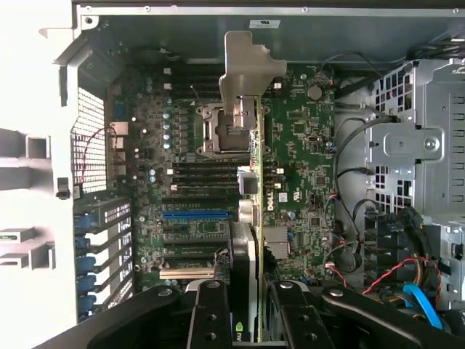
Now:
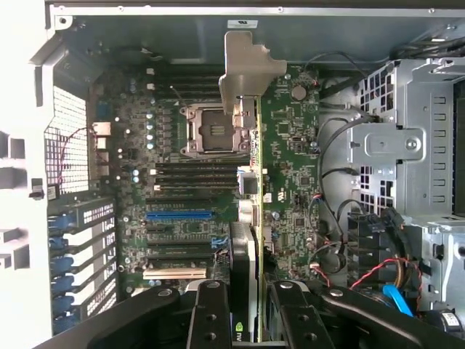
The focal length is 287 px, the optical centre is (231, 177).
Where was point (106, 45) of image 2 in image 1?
[125, 45]
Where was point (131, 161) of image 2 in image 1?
[147, 161]
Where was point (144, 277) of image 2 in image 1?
[161, 276]
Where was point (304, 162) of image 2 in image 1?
[319, 162]
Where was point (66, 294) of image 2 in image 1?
[88, 293]
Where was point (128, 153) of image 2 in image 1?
[144, 153]
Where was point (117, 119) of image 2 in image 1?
[134, 119]
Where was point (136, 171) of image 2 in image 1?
[152, 170]
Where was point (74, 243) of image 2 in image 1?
[96, 242]
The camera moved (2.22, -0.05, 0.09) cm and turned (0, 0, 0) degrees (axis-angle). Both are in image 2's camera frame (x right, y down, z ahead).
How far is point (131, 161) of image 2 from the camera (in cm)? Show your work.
Match in image 1: (147, 161)
Lens distortion: small
Corrected for the turn = (147, 161) rotated by (0, 0, 0) degrees = (147, 161)
Disparity in x = 147 - 131 = 16 px
Pixels from centre = 147 - 231 = -84 px
Depth = (focal length * move right - pixels from centre * move ahead) / disparity = (287 * 2.22 - (-84) * 0.09) / 16 = (637.14 - (-7.56)) / 16 = 644.7 / 16 = 40.3 cm
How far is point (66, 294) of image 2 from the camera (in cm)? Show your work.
Match in image 1: (88, 293)
Lens distortion: small
Corrected for the turn = (88, 293) rotated by (0, 0, 0) degrees = (88, 293)
Disparity in x = 88 - 66 = 22 px
Pixels from centre = 88 - 231 = -143 px
Depth = (focal length * move right - pixels from centre * move ahead) / disparity = (287 * 2.22 - (-143) * 0.09) / 22 = (637.14 - (-12.87)) / 22 = 650.01 / 22 = 29.5 cm
